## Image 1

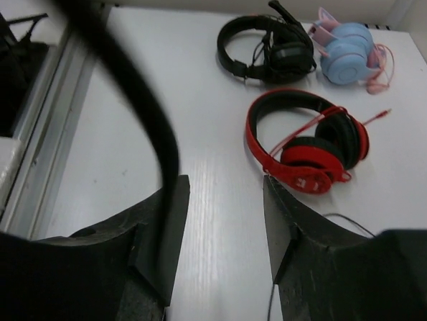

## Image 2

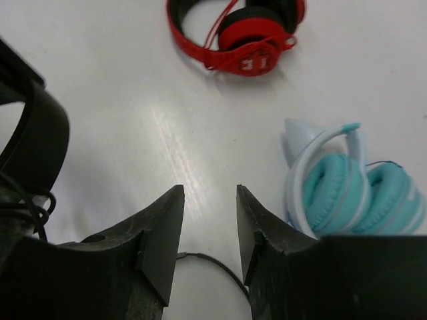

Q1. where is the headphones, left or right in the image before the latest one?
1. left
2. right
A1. 2

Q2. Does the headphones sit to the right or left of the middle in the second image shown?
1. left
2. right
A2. 2

